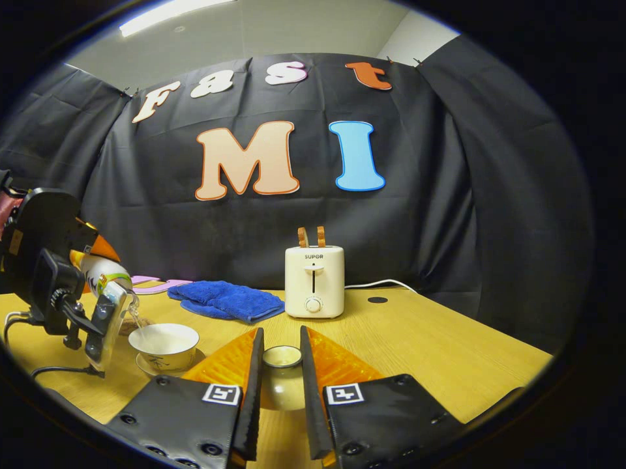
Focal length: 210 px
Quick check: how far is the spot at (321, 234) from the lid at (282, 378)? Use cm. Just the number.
43
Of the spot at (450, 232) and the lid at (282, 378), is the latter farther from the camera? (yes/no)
No
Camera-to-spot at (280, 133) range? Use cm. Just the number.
67
